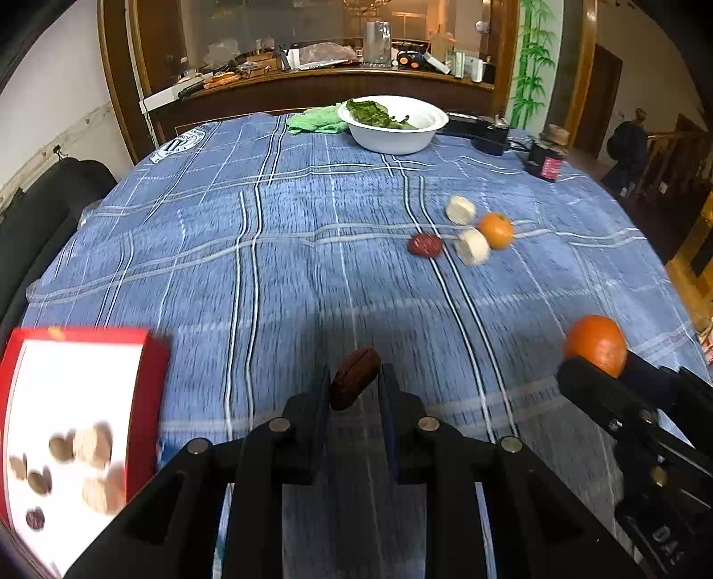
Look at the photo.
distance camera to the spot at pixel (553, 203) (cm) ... 24.8
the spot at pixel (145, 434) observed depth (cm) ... 10.5
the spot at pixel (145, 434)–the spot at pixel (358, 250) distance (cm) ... 18.7
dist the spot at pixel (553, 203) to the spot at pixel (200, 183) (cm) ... 43.5
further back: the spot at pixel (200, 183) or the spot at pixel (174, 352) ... spot at pixel (200, 183)
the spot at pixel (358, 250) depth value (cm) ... 19.9
